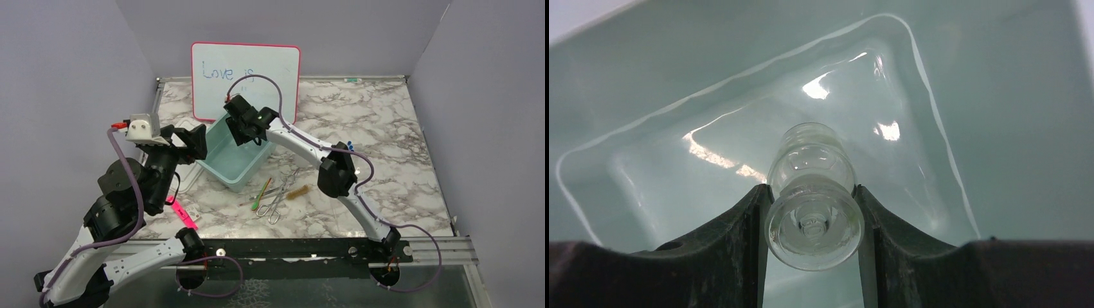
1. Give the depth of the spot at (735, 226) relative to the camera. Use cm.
8.8 cm
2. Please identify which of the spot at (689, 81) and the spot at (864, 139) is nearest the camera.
The spot at (689, 81)
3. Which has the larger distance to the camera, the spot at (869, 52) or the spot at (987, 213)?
The spot at (869, 52)
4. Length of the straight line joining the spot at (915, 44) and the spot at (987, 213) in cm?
10.9 cm
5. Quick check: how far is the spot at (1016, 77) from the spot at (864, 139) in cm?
12.5 cm
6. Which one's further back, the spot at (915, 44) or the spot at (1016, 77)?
The spot at (915, 44)
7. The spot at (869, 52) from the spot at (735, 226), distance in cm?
16.4 cm
